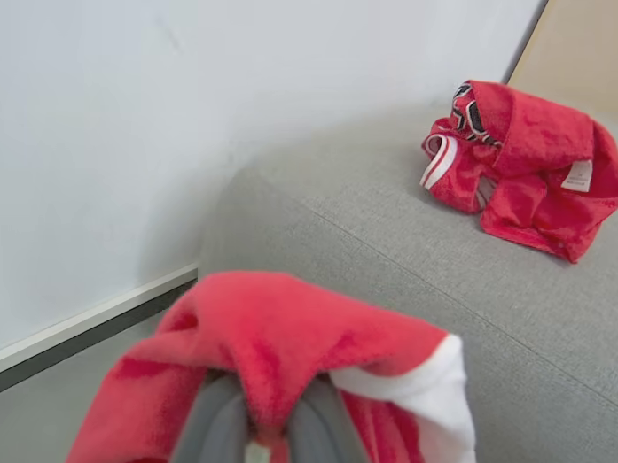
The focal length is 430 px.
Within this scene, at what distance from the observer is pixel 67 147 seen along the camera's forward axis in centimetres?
45.6

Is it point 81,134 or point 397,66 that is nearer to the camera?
point 81,134

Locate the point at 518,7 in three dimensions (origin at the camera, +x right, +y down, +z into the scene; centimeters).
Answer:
(58.9, -63.3, 135.4)

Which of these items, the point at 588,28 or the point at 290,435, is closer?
the point at 290,435

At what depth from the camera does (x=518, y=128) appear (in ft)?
1.44

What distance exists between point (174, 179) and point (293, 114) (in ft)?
0.83

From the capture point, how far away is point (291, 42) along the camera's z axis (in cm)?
66.9

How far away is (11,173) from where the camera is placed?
16.37 inches

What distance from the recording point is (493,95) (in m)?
0.47

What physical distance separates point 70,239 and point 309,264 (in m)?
0.30

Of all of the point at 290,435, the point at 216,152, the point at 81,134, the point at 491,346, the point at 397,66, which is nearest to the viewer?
the point at 290,435

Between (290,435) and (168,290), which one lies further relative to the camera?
(168,290)

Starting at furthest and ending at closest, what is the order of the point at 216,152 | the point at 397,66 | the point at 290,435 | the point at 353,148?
the point at 397,66 > the point at 216,152 > the point at 353,148 > the point at 290,435

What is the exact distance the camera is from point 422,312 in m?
0.41

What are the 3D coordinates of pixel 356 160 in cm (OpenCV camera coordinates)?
(5.6, -8.3, 53.8)

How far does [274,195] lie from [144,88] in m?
0.20

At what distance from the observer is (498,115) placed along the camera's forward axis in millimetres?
462

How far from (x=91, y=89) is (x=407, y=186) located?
1.171 ft

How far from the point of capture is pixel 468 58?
4.095 feet

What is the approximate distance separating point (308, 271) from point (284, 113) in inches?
14.37

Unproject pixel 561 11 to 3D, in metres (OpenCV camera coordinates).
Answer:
(0.746, -0.653, 1.424)

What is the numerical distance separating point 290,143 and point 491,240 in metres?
0.27

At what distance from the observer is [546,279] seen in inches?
16.71
